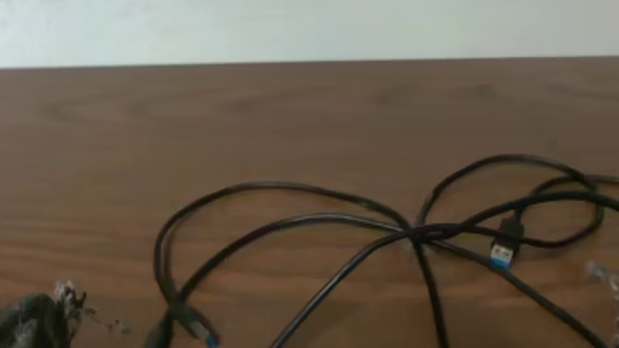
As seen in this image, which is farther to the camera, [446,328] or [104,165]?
[104,165]

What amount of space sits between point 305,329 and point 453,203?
143mm

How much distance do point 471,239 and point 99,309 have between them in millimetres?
228

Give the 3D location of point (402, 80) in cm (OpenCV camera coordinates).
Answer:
(9.2, -9.3, 55.0)

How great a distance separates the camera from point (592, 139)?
0.438 m

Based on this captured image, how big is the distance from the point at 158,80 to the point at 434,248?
0.367 metres

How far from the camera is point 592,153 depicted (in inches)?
16.61

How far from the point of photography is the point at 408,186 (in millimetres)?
407

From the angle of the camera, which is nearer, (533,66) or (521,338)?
(521,338)

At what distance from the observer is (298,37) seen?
606 mm

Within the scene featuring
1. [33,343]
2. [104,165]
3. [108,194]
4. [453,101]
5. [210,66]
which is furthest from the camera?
[210,66]

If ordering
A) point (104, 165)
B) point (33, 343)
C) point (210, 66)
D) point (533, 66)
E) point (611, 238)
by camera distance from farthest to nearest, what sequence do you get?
point (210, 66)
point (533, 66)
point (104, 165)
point (611, 238)
point (33, 343)

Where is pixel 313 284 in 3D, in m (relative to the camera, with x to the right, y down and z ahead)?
(0.003, 0.065, 0.335)

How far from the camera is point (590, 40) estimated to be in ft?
1.882

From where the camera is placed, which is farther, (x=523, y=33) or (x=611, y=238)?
(x=523, y=33)

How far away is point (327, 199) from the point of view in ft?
1.316

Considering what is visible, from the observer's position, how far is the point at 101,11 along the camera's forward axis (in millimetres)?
614

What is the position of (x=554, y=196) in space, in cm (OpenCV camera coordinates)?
(16.9, 1.5, 38.0)

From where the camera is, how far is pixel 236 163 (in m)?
0.449

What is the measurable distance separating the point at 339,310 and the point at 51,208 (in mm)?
236

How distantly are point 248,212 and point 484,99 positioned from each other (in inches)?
9.84

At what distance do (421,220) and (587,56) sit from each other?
1.126 feet

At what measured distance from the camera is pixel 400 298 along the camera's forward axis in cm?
32.0
